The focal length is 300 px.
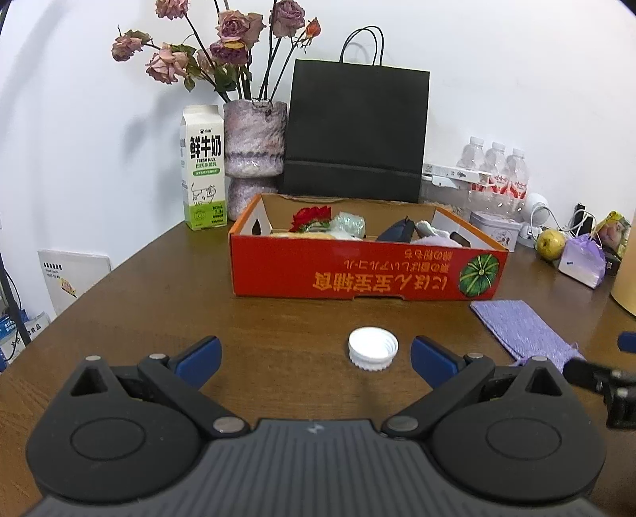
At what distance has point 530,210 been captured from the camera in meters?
0.556

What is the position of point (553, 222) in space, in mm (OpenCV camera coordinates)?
(624, -113, 591)

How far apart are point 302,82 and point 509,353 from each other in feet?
1.691

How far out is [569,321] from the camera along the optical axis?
0.286 meters

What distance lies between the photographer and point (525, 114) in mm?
520

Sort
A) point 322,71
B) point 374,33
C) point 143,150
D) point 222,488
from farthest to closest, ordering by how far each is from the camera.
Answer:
1. point 143,150
2. point 374,33
3. point 322,71
4. point 222,488

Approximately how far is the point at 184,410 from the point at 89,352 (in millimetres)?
222

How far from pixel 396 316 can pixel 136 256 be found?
377 millimetres

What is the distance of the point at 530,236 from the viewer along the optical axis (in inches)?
23.19

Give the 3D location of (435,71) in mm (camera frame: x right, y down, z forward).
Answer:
(261, -425, 512)

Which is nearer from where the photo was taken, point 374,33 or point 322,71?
point 322,71

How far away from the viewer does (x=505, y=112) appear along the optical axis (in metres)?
0.527

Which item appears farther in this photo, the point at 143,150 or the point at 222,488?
the point at 143,150

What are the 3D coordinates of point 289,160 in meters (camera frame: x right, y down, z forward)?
(-0.050, -0.190, 0.513)

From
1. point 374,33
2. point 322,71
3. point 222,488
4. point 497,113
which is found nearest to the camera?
point 222,488

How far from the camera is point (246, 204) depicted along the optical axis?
1.786 ft

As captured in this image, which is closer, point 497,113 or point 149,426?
point 149,426

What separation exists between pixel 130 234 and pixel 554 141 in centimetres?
117.1

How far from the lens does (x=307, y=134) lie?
0.494 metres

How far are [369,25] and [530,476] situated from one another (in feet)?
2.355

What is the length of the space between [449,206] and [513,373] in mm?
521

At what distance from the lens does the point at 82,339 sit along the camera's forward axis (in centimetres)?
21.3

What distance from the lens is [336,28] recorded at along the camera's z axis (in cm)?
48.7
